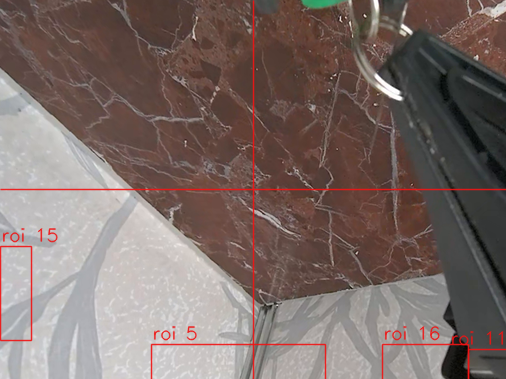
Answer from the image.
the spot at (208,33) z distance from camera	18.4 inches.
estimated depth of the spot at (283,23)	16.9 inches.
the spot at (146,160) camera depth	25.5 inches.
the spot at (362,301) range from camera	31.1 inches.
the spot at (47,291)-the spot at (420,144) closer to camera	The spot at (420,144).
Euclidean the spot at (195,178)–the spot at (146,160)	3.0 inches.
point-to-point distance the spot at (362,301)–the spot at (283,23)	22.4 inches.
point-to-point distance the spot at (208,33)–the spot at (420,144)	16.3 inches.
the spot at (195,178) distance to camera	25.3 inches.
